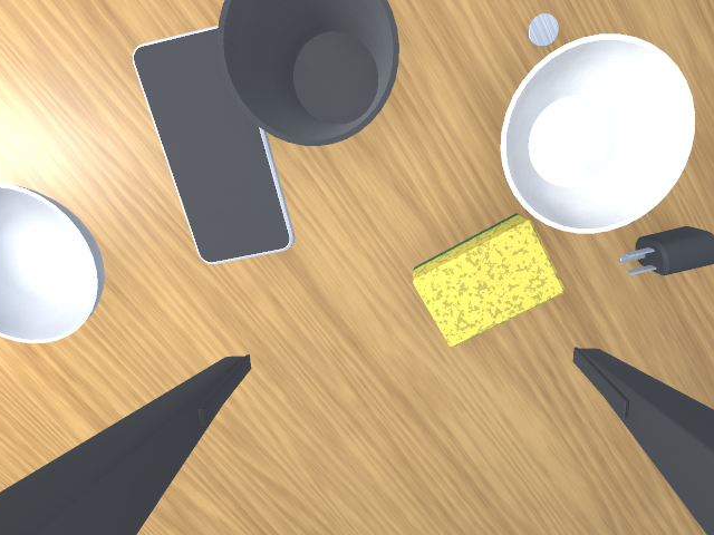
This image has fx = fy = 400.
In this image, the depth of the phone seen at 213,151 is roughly 0.29m.
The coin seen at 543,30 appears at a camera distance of 0.24m.
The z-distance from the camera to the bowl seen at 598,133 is 0.25m.
